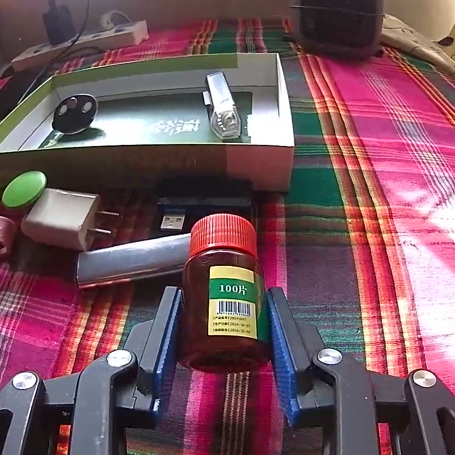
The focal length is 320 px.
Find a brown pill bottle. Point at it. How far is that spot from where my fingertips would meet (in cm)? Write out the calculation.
Where the fingertips would meet: at (222, 304), depth ~ 12.9 cm
Brown pill bottle: at (223, 323), depth ~ 9.4 cm
Ahead = object depth - fingertip depth = 9.4 - 12.9 = -3.5 cm
Right of the fingertips ~ 0.0 cm
Down from the fingertips ~ -0.4 cm
Distance = sqrt(ahead**2 + right**2 + down**2) = sqrt((-3.5)**2 + 0.0**2 + (-0.4)**2) = 3.5 cm
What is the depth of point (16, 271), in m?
0.17
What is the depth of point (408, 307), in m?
0.13
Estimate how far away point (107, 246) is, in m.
0.17
